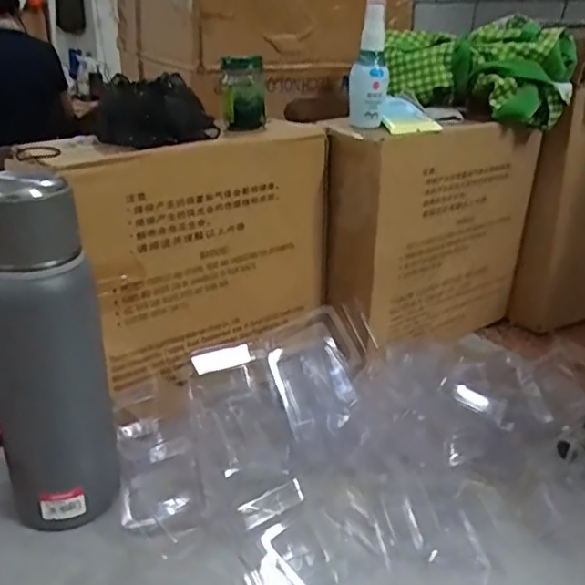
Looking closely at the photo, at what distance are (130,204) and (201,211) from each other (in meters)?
0.073

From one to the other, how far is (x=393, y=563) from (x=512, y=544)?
0.099 metres

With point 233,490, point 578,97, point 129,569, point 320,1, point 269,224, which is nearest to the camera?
point 129,569

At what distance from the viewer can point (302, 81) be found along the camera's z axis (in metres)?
0.828

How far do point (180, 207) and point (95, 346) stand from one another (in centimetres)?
14.6

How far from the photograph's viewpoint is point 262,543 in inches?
18.58

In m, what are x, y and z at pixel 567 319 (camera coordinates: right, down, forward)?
(0.391, 0.038, 0.862)

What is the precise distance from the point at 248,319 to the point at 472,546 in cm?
30.5

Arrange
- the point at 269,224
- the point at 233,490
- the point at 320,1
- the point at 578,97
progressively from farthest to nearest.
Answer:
1. the point at 320,1
2. the point at 578,97
3. the point at 269,224
4. the point at 233,490

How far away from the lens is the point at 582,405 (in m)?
0.620

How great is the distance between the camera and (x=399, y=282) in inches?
26.78

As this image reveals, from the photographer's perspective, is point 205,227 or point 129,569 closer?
point 129,569

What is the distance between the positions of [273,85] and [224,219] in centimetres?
30.2

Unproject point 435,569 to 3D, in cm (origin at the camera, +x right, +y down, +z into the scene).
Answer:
(10.6, 20.5, 45.0)

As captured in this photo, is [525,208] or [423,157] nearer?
[423,157]

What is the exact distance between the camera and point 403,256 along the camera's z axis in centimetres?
66.8

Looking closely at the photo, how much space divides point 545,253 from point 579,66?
22.7 centimetres

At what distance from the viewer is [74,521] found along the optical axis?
1.603ft

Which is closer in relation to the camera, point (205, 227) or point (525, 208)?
point (205, 227)

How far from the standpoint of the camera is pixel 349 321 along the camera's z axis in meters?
0.682

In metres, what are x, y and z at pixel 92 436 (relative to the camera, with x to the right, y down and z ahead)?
(-0.159, 0.114, 0.484)

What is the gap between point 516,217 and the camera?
30.17 inches

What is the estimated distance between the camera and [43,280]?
40.8cm
